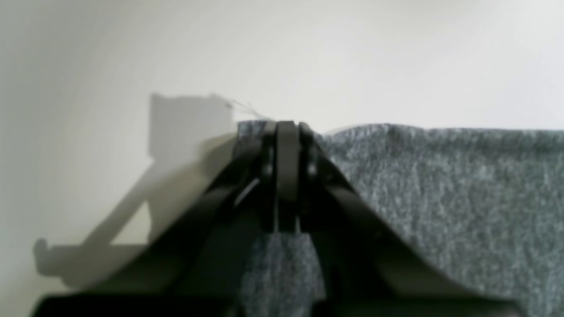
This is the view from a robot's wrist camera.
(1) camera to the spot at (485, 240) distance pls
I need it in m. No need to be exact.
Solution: 0.12 meters.
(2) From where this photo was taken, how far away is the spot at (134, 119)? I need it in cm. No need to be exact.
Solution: 13 centimeters.
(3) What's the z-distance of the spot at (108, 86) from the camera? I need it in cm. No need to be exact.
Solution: 13 centimeters.
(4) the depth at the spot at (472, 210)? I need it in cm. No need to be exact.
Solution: 13 centimeters.
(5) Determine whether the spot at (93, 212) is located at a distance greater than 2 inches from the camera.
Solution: Yes.
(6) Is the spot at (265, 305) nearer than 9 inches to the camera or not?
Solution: Yes.
